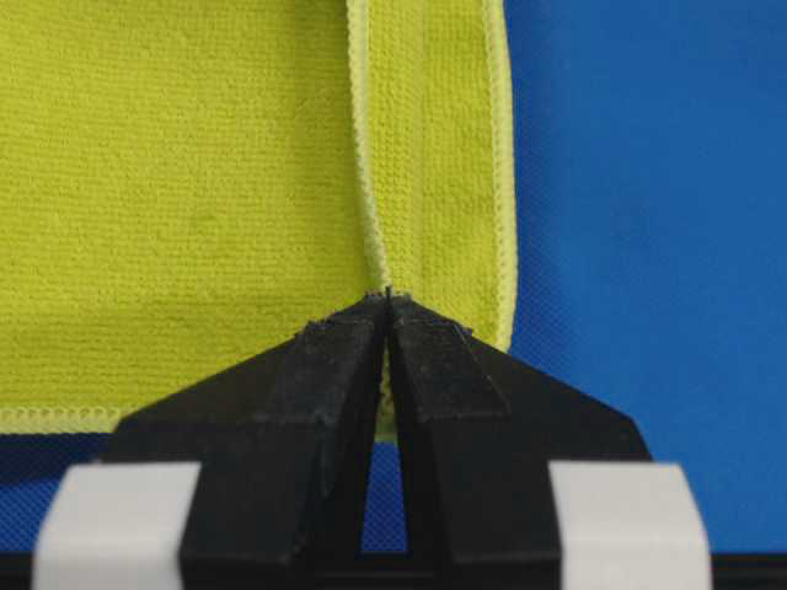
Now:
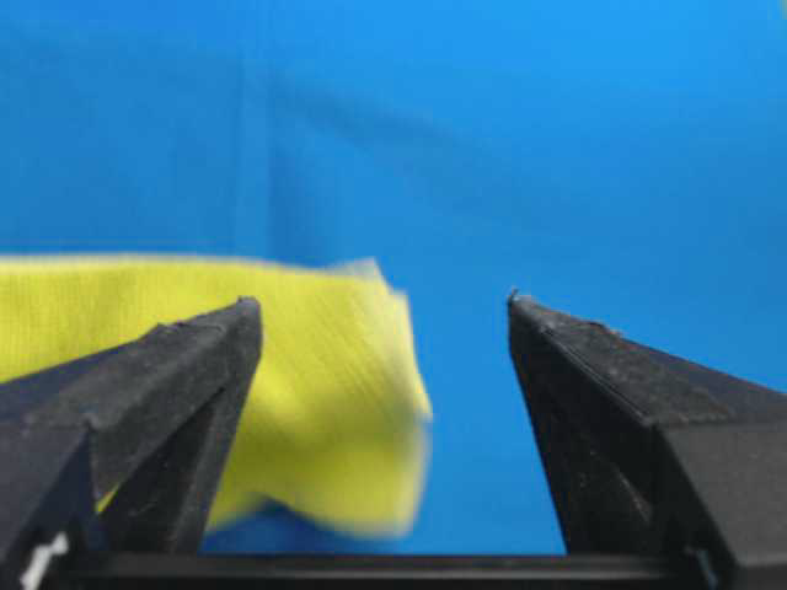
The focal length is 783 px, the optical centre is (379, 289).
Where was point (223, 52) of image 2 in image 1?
out of view
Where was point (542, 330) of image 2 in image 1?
on the gripper
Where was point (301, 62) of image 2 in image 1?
out of view
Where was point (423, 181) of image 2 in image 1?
out of view
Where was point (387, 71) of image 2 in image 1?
out of view
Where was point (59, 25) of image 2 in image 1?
out of view
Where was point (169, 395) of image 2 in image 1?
on the gripper
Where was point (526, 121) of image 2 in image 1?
out of view
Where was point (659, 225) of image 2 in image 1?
out of view
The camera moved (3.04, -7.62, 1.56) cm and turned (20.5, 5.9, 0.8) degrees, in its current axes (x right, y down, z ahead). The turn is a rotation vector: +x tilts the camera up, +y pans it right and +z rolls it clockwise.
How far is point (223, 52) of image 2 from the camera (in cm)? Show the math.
Match in image 1: out of view, so can't triangulate
Depth ≈ 31.4 cm
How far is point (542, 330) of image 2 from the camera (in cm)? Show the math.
Match in image 1: it moves with the camera, so can't triangulate
Depth ≈ 12.4 cm
